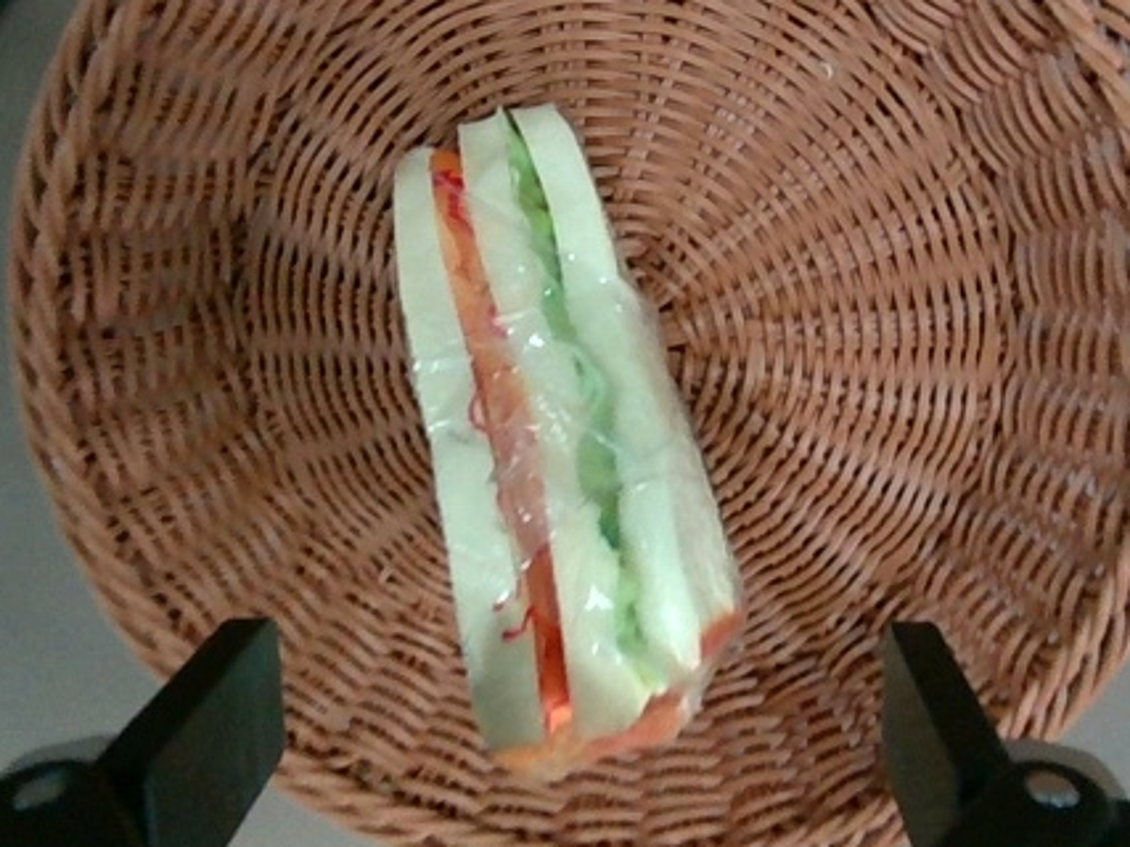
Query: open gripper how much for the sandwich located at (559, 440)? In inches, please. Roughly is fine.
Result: Best guess: 2 inches.
